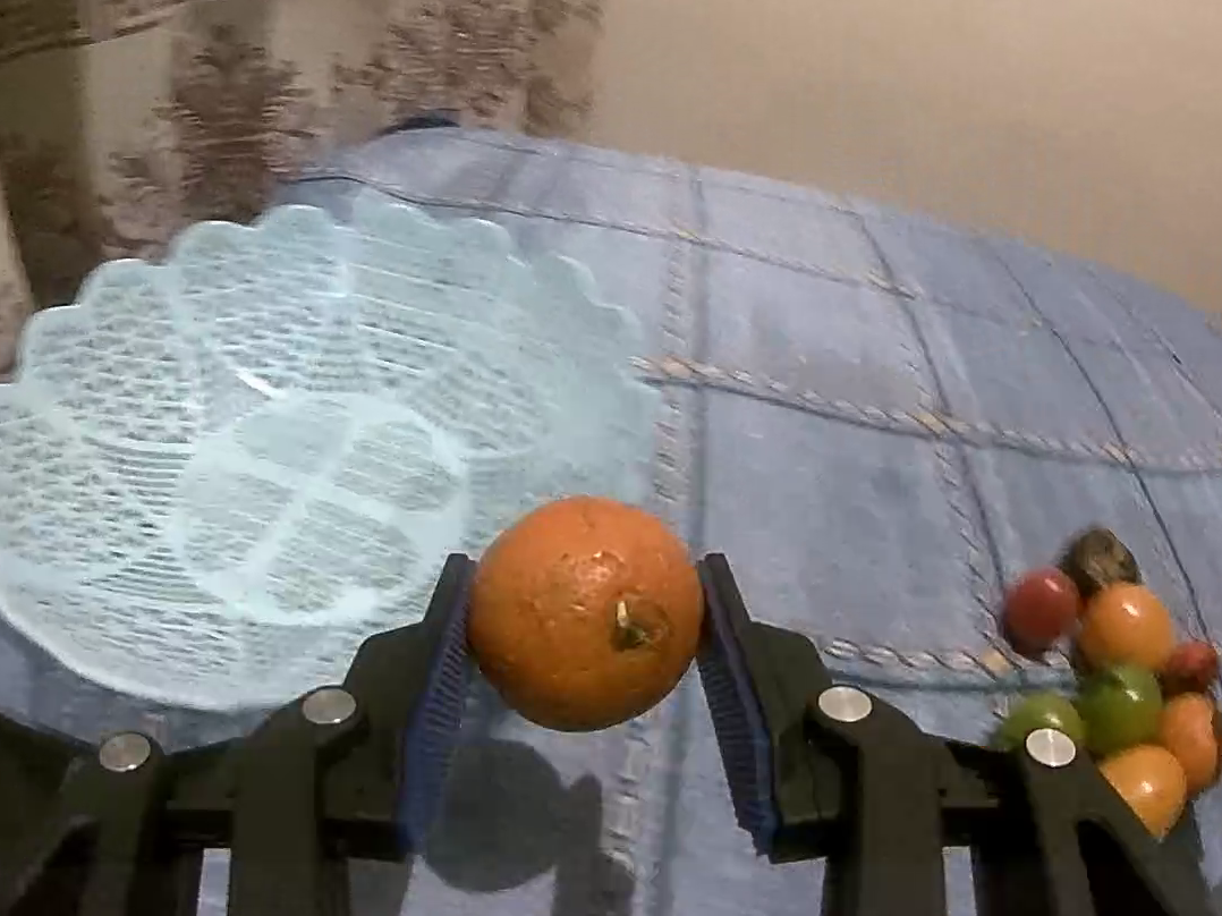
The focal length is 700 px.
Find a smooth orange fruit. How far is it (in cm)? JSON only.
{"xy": [585, 611], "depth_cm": 9.7}
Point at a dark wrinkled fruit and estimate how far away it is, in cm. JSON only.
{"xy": [1095, 560], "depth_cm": 21.9}
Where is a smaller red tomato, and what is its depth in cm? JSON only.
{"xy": [1044, 601], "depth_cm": 20.1}
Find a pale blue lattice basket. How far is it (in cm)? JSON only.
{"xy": [232, 463], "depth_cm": 23.1}
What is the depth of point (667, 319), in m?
0.333
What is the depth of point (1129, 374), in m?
0.364
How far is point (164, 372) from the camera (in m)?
0.237
